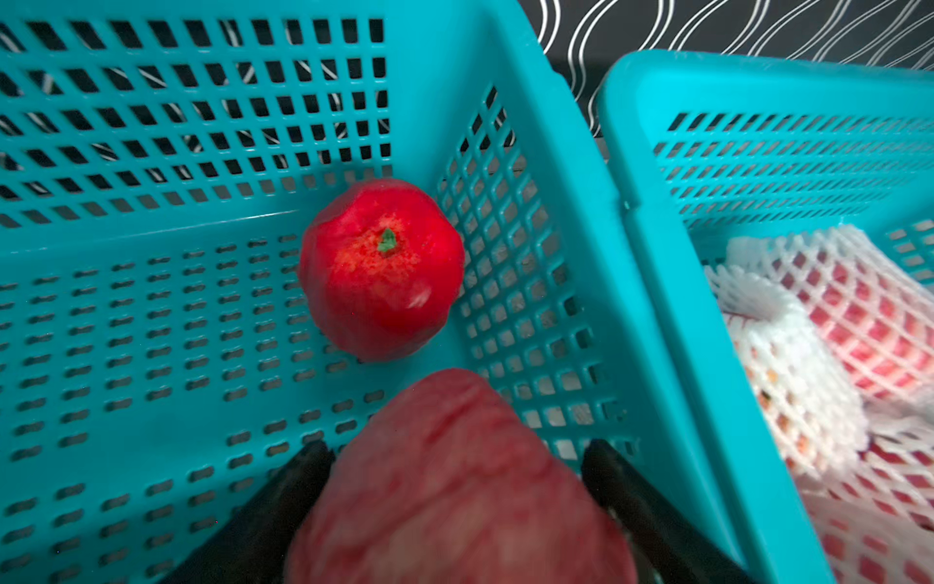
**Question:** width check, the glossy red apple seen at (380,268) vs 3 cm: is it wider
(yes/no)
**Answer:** Yes.

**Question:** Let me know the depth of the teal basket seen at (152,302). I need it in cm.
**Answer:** 15.7 cm.

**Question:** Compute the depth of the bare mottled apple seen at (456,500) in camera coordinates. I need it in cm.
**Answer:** 6.5 cm.

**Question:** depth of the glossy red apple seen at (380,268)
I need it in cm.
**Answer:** 11.7 cm.

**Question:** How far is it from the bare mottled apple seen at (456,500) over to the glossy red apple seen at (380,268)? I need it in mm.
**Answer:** 73 mm.

